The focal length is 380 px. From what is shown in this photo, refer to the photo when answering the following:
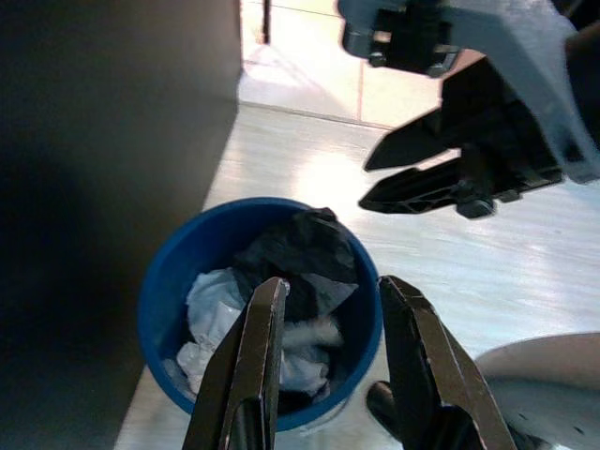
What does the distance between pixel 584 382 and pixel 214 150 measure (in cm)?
72.4

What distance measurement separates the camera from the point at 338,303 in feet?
1.708

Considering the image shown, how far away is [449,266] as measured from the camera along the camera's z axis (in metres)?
0.809

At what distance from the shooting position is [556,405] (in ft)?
0.899

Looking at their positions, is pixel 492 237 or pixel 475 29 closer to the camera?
pixel 475 29

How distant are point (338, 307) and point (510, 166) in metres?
0.428

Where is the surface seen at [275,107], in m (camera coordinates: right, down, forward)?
(-0.075, -0.298, 0.990)

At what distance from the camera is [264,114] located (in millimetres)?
971

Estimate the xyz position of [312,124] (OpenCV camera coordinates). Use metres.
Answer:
(0.021, -0.251, 0.977)

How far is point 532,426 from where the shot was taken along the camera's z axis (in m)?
0.316

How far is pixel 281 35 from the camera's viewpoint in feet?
3.805

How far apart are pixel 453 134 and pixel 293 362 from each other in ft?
1.437

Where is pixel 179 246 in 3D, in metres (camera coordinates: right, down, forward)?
(-0.158, 0.030, 0.483)

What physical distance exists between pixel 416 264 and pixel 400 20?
72.7 centimetres

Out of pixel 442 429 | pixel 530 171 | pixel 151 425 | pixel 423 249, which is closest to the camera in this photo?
pixel 442 429

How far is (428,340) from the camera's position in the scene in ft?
0.256

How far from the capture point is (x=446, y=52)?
0.399 feet

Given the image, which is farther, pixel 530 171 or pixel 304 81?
pixel 304 81

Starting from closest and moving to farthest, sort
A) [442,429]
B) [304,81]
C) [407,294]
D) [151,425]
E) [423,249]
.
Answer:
1. [442,429]
2. [407,294]
3. [151,425]
4. [423,249]
5. [304,81]

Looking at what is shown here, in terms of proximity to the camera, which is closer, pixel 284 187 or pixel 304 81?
pixel 284 187

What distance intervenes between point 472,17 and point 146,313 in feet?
1.391

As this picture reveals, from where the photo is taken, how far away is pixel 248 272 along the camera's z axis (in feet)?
1.720

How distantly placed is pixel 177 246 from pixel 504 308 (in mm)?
655
